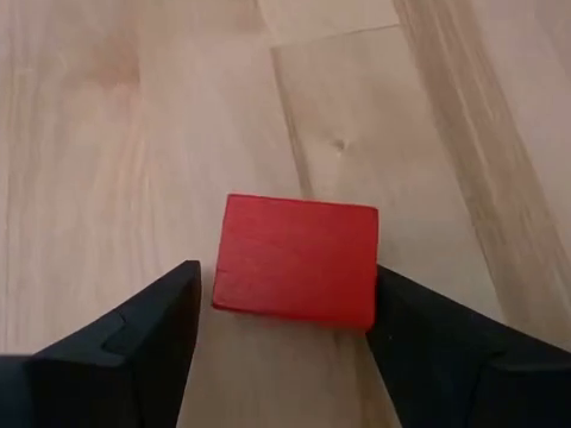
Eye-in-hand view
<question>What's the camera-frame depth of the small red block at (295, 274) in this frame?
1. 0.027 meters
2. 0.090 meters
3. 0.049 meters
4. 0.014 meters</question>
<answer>2</answer>
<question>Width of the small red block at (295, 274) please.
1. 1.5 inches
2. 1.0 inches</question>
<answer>1</answer>
